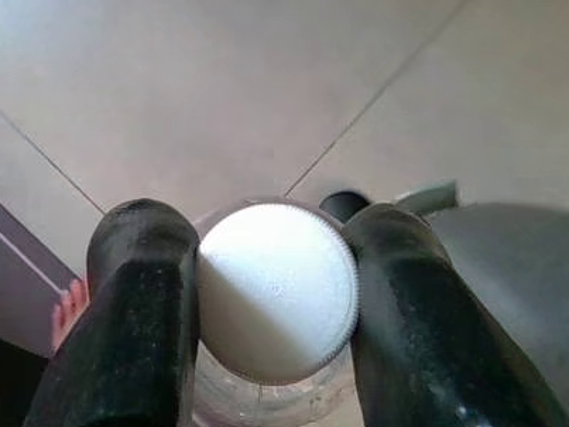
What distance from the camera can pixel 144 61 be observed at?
62.2 cm

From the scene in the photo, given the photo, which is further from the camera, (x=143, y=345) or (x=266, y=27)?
(x=266, y=27)

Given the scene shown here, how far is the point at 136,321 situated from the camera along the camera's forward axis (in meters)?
0.062

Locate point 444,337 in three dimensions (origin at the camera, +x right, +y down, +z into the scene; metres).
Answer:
(0.017, 0.013, 0.064)

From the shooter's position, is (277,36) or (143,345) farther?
(277,36)

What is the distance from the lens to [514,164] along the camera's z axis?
591 mm

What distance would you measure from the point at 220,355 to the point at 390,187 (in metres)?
0.539

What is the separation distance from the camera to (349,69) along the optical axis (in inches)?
23.54

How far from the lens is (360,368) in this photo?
8.8 cm

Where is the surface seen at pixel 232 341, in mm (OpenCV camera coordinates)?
(-8, 19, 86)

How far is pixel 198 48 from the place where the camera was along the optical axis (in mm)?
616

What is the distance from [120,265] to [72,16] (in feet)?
2.101

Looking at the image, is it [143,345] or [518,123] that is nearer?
[143,345]

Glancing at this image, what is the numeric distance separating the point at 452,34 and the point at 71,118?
0.425 metres

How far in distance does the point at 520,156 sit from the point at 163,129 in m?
0.373

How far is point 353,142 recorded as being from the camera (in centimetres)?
60.6

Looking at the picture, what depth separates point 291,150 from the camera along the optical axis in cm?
61.5

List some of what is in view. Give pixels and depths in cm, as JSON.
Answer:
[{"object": "white ribbed cap", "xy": [278, 289], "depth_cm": 8.7}]
